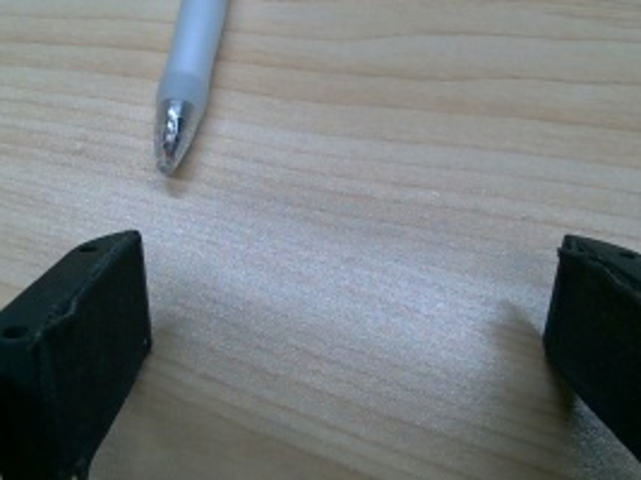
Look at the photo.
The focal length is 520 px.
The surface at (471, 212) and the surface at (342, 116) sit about 3.9cm from each other.
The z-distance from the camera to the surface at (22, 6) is 14.3cm.
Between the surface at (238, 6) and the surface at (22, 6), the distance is 6.0cm.
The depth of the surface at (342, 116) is 12.8cm.
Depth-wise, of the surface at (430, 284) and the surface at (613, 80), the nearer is the surface at (430, 284).
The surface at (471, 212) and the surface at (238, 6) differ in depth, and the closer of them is the surface at (471, 212).
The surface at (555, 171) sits 12.2cm from the camera.
